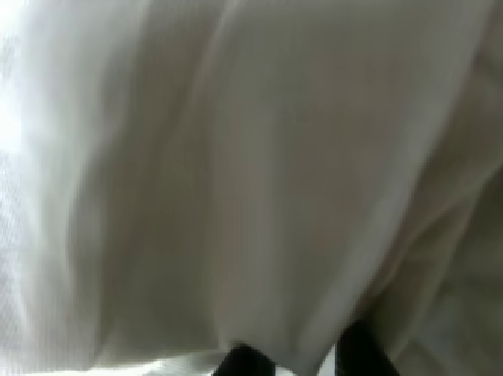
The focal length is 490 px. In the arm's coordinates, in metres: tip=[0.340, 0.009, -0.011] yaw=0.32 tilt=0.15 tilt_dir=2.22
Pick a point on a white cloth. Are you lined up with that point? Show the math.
White cloth: at (357, 44)
Spot straight below the gripper: (305, 357)
Offset right in the picture ~ 0.008 m
Offset up in the picture ~ 0.059 m
Picture right, in the arm's axes = (cos(yaw), sin(yaw)) = (cos(0.32), sin(0.32)) = (0.949, 0.315)
Picture up, in the arm's axes = (-sin(yaw), cos(yaw)) = (-0.315, 0.949)
Move = offset right * picture right + offset up * picture up = 0.008 * (0.949, 0.315) + 0.059 * (-0.315, 0.949) = (-0.011, 0.059) m
New position = tip + move = (0.340, 0.009) + (-0.011, 0.059) = (0.329, 0.068) m
Length of the move = sqrt((-0.011)**2 + 0.059**2) = 0.060 m
Lined up (within 0.02 m)? 0.060 >= 0.02, so no
